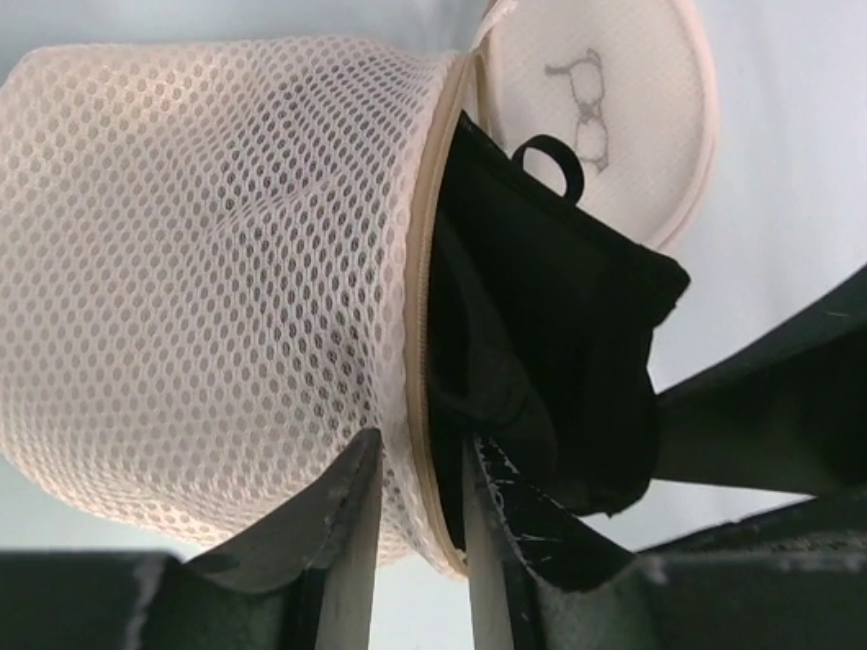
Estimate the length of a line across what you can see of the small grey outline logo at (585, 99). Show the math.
Physical span ≈ 5.0 cm
Edges: (571, 60), (609, 161)
Span in pixels = √((609 − 571)² + (161 − 60)²) = 108 px
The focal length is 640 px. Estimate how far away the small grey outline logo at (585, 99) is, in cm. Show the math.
Depth = focal length × physical span / span in pixels = 640 × 5.0 / 108 = 29.6 cm
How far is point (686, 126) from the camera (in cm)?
33.0
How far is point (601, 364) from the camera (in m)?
0.16
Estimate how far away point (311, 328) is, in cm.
15.2
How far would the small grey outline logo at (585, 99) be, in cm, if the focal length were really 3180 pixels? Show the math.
Depth = focal length × physical span / span in pixels = 3180 × 5.0 / 108 = 147.2 cm
